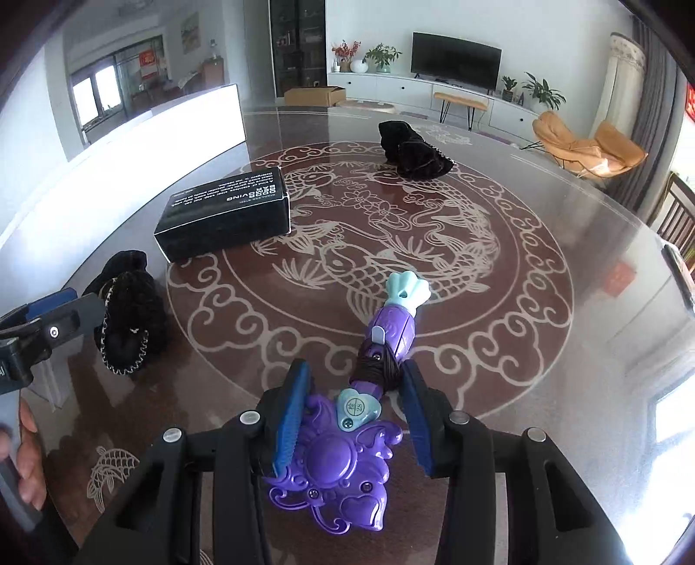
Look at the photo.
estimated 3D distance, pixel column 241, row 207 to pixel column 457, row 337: 16 cm.
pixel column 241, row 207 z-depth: 16 cm.
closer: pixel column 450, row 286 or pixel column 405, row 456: Pixel column 405, row 456.
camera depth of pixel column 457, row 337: 14 cm.
